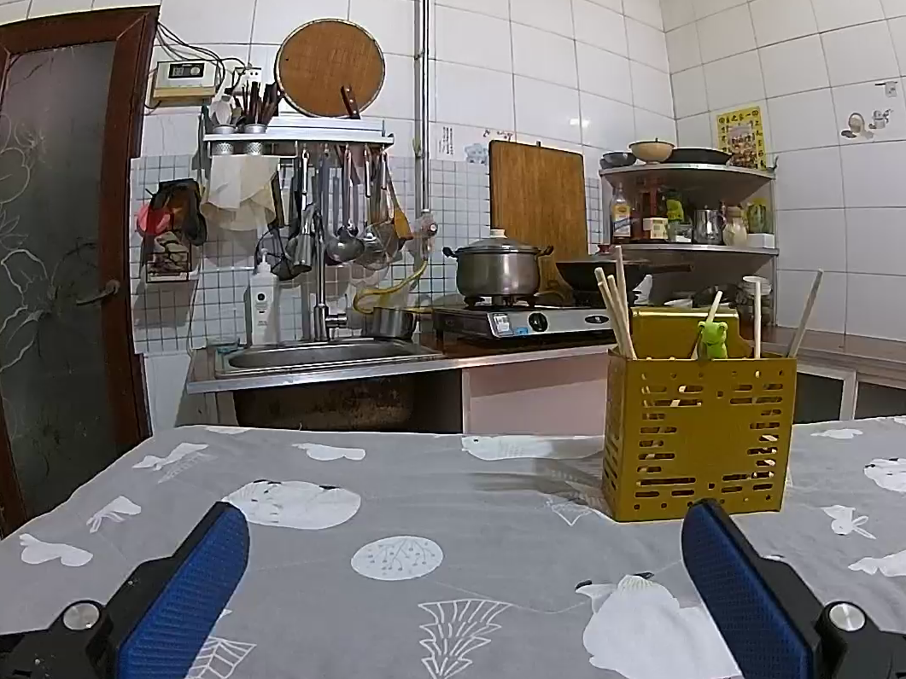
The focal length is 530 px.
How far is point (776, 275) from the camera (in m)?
1.886
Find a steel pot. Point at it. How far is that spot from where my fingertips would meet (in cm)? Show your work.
Where the fingertips would meet: at (460, 496), depth ≈ 13.1 cm
Steel pot: at (497, 264), depth ≈ 144.5 cm
Forward = object depth − fingertip depth = 144.5 − 13.1 = 131.4 cm
Right of the fingertips ≈ 9.9 cm
Down from the fingertips ≈ -29.9 cm
Distance = √(forward² + right² + down²) = √(131.4² + 9.9² + (-29.9)²) = 135.1 cm
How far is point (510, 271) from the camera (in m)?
1.450
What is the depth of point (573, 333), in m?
1.452
